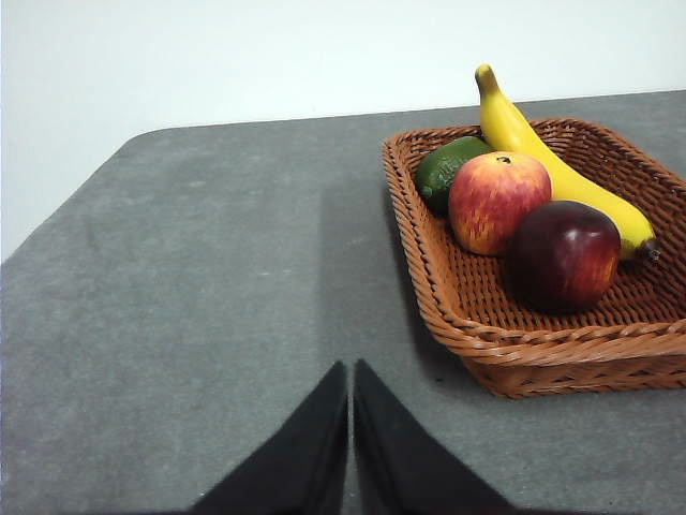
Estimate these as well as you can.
Which one is more in the foreground, the surface at [553, 72] or the green fruit?
The green fruit.
Give the pixel coordinates of a red-orange apple.
[497, 200]
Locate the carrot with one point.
I'd need a view that shows the carrot, and this one doesn't.
How far off is the surface at [493, 390] from the plum at [563, 254]? Roughly is fine.
8 centimetres.
